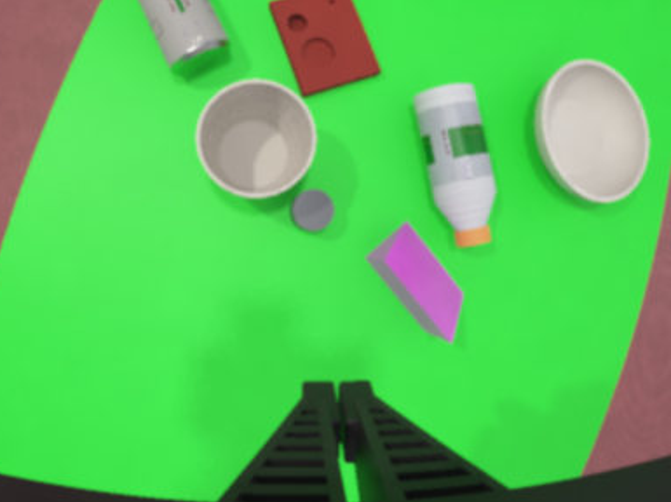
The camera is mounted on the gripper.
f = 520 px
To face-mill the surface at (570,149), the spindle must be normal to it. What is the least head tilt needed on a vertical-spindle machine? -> About 0 deg.
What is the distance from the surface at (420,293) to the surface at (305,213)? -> About 4.2 in.
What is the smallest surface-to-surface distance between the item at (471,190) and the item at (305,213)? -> About 3.4 in.
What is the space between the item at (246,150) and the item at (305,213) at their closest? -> About 0.5 in.
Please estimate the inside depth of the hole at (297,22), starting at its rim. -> About 0.4 in.
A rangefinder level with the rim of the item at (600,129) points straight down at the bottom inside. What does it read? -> About 1.6 in.
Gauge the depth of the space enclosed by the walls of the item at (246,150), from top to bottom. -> About 2.8 in.
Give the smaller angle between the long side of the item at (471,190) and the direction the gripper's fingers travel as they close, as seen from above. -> About 79 deg.
